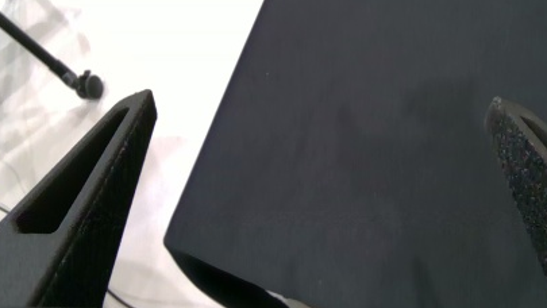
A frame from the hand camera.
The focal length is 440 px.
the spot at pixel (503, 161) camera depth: 116 millimetres
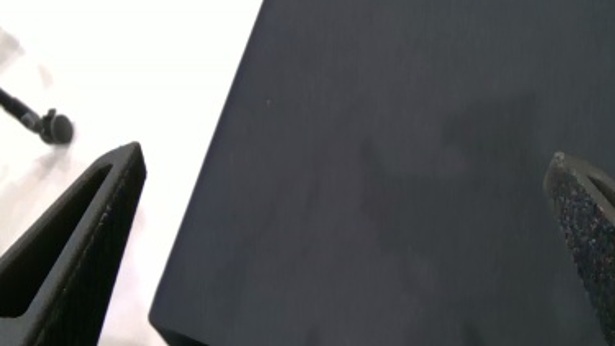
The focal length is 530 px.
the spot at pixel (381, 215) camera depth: 367 millimetres
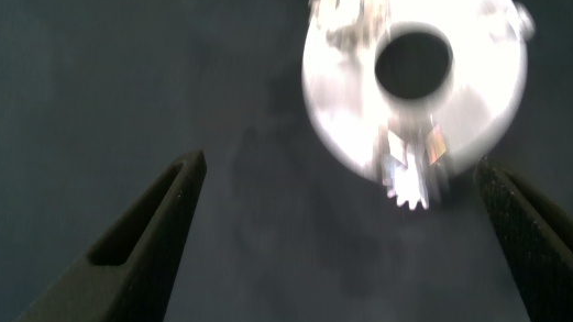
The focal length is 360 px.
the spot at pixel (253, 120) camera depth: 231 millimetres
